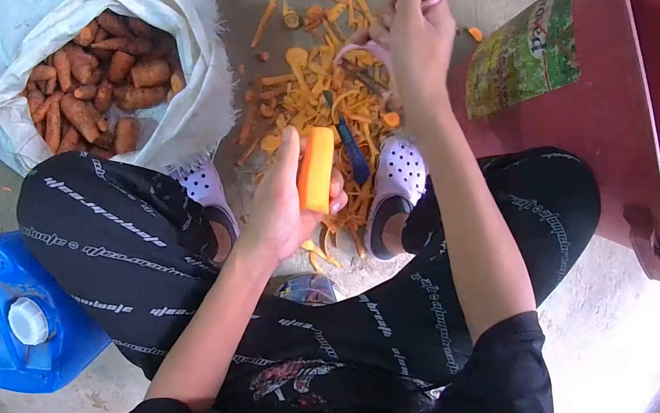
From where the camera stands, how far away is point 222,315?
29.9 centimetres

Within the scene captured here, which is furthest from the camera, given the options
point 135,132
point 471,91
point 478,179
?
point 135,132

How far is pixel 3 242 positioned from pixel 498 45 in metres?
0.812

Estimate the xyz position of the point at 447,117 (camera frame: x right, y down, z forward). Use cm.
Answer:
(9.9, -7.4, 27.3)

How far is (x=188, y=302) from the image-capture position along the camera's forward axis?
1.052 feet

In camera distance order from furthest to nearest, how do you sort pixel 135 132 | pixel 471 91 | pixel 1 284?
1. pixel 135 132
2. pixel 471 91
3. pixel 1 284

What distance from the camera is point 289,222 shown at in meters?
0.303

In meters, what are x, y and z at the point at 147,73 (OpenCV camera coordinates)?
(-0.338, -0.265, 0.571)

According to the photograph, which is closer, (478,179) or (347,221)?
(478,179)

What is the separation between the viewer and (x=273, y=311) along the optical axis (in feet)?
1.248

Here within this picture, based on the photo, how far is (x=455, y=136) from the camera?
0.899 ft

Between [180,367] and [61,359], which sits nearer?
[180,367]

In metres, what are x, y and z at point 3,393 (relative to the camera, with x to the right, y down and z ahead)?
(-1.015, 0.595, 0.611)

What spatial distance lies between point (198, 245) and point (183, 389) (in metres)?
0.241

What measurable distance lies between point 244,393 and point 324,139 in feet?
0.880

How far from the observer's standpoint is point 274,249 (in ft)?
1.022

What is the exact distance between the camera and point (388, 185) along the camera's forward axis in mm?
659

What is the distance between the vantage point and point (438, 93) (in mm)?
269

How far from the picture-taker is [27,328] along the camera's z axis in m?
0.318

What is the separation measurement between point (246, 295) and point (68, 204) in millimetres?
187

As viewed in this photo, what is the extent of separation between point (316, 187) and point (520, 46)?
0.366m

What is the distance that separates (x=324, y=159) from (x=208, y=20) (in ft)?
1.614

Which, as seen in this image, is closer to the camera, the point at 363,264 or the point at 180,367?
the point at 180,367
